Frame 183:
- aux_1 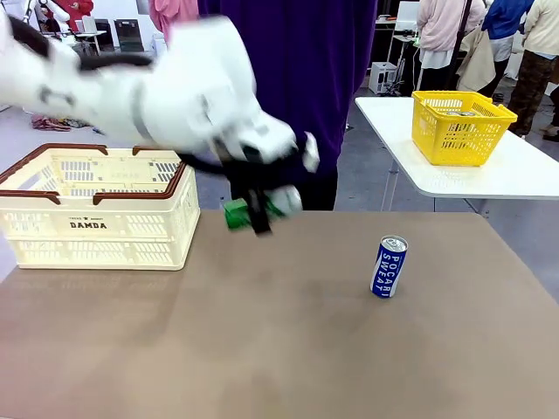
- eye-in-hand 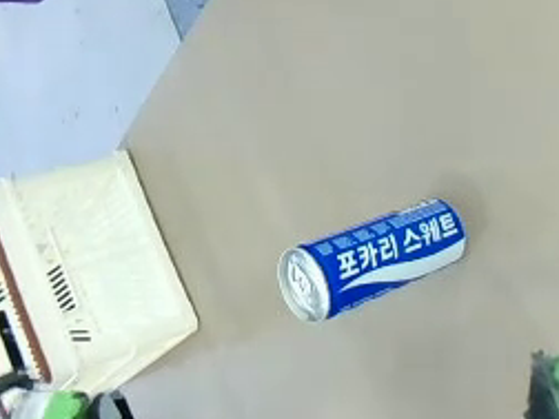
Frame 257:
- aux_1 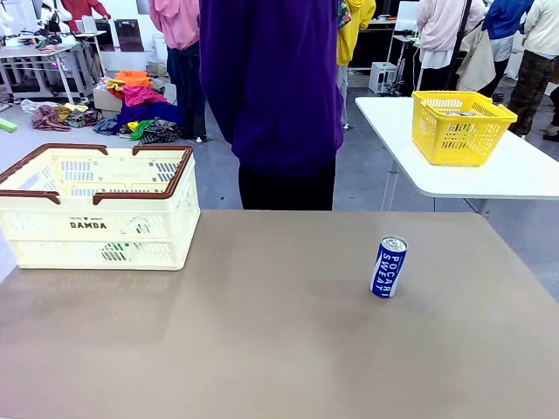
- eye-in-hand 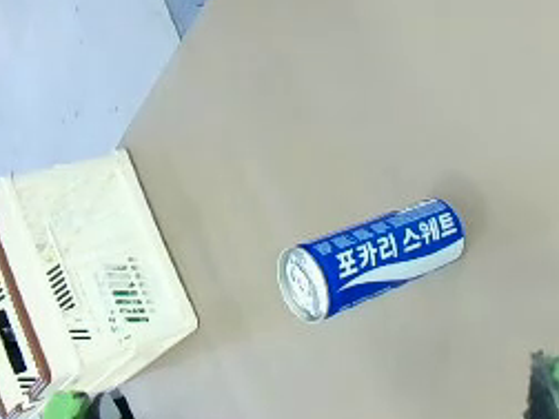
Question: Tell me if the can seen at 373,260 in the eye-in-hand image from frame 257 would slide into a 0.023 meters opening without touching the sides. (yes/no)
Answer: no

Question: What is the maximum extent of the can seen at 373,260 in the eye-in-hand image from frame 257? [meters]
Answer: 0.140 meters

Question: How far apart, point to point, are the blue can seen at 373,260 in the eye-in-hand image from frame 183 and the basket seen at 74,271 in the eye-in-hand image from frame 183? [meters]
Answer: 0.509 meters

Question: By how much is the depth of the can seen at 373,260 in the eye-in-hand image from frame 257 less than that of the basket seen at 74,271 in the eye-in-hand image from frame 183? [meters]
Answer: 0.383 meters

